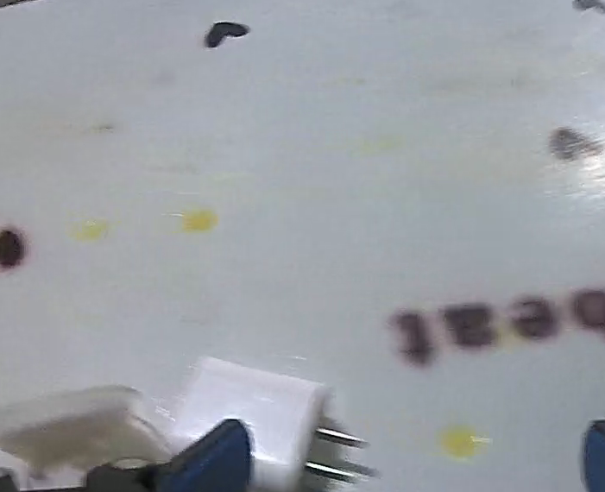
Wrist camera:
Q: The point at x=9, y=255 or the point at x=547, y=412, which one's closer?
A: the point at x=547, y=412
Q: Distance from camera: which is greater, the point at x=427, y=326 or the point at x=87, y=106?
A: the point at x=87, y=106
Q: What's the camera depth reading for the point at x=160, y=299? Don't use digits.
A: twenty-six centimetres
